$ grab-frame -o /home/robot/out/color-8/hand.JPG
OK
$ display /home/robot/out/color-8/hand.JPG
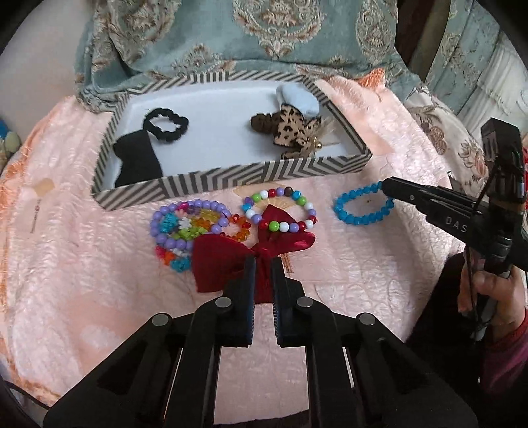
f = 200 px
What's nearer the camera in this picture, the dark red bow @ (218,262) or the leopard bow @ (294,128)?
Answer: dark red bow
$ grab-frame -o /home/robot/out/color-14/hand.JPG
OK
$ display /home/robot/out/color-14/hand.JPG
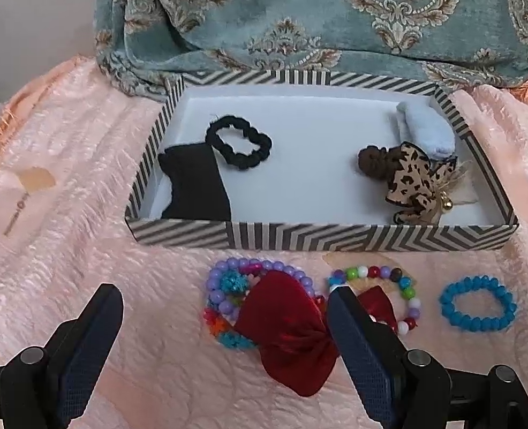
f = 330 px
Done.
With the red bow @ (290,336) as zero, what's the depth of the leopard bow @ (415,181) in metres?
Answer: 0.051
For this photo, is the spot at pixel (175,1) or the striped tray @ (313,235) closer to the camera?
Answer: striped tray @ (313,235)
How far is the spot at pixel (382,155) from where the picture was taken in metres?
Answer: 0.302
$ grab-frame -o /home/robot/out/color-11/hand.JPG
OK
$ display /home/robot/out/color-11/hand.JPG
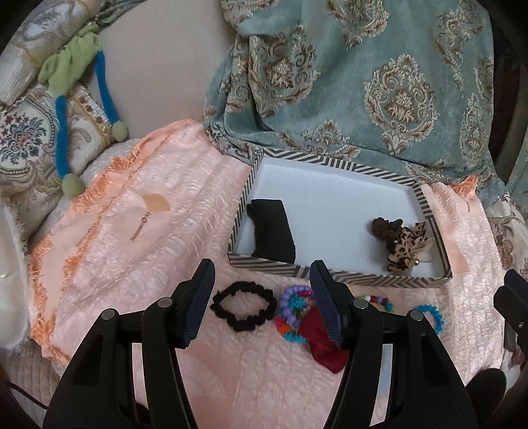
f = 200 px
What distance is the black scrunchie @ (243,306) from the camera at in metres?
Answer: 0.213
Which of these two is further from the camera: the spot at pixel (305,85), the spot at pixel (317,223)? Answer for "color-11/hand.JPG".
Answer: spot at pixel (305,85)
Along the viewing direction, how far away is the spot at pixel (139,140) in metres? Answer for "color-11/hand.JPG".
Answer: 0.566
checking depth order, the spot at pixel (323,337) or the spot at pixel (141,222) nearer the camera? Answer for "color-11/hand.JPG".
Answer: spot at pixel (323,337)
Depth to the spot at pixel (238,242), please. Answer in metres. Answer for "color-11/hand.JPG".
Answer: 0.264
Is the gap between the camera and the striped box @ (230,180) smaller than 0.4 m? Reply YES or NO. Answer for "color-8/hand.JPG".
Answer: YES.
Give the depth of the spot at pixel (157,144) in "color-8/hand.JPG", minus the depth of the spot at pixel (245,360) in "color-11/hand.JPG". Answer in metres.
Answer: 0.059
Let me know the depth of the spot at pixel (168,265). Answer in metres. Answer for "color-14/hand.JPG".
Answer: 0.246
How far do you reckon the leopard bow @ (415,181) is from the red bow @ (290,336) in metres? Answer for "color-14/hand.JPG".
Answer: 0.149
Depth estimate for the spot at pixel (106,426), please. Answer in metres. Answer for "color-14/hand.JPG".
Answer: 0.163
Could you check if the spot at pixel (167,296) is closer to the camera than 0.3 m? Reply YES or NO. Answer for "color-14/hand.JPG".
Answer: YES.
